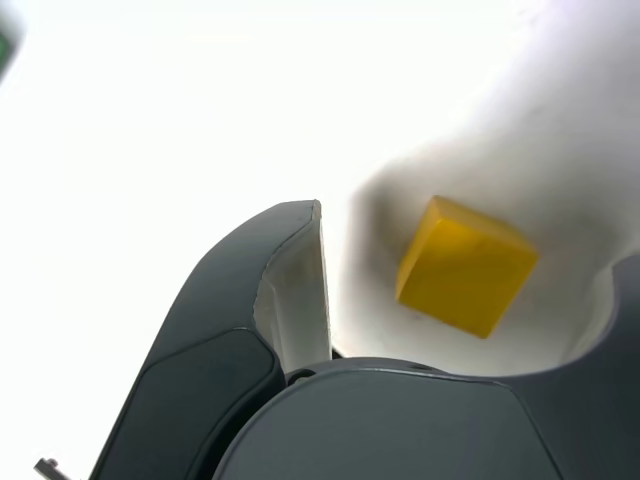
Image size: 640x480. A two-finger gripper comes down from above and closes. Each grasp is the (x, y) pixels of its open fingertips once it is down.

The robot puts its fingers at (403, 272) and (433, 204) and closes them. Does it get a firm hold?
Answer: No

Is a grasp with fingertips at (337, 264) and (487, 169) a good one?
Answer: No

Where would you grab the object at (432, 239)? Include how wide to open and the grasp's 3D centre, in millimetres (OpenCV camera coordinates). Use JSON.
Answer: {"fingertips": [[414, 325], [498, 170]], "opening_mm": 83, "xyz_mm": [63, 6, 180]}

